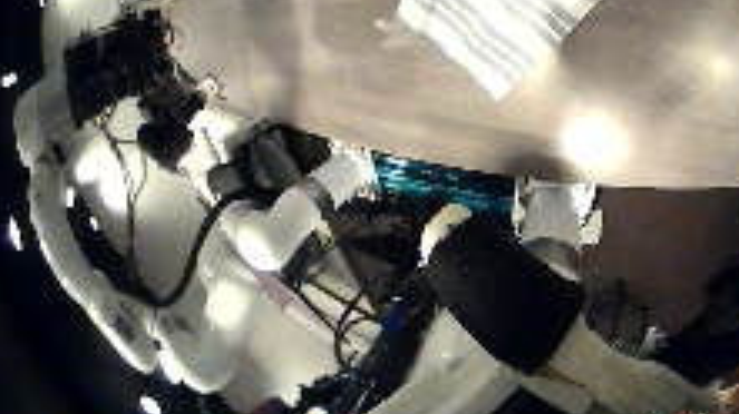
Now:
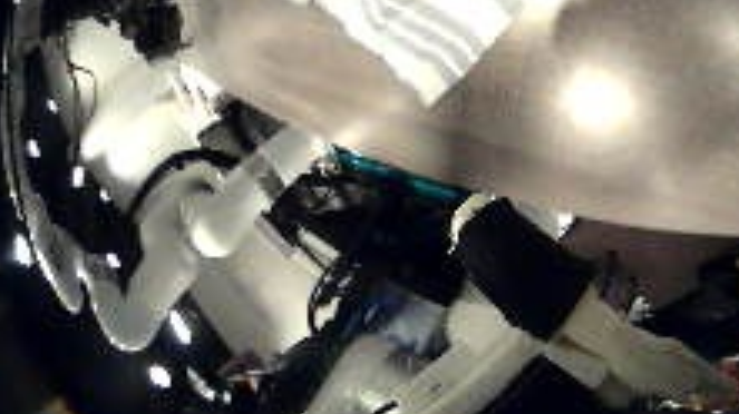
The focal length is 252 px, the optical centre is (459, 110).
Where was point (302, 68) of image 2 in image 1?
[390, 90]
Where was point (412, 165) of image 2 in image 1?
[478, 162]
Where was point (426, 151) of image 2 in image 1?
[492, 148]
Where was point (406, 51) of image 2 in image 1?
[494, 72]
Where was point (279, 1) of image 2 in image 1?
[380, 38]
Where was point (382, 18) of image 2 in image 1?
[481, 51]
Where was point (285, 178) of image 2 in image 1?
[334, 198]
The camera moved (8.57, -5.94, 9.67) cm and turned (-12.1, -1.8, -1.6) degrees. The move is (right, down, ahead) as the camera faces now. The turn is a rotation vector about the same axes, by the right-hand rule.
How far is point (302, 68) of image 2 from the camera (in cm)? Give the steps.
In image 1: (390, 90)
Lens distortion: too large to triangulate
Depth ≈ 24.8 cm
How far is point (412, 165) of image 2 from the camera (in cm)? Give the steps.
In image 1: (478, 162)
Lens distortion: small
Without the rotation = (478, 162) rotated by (12.1, 1.8, 1.6) degrees = (485, 109)
Parallax in x = 485 − 412 = 73 px
Pixels from centre = 485 − 459 = 26 px
Depth = (focal length × move right − pixels from centre × move ahead) ÷ parallax = (252 × 8.57 − 26 × 9.67) ÷ 73 = (2159.64 − 251.42) ÷ 73 = 1908.22 ÷ 73 = 26.1 cm
